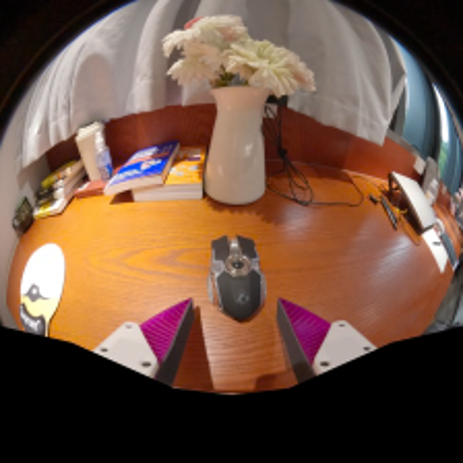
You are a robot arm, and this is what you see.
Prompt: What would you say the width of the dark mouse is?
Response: 2.4 inches

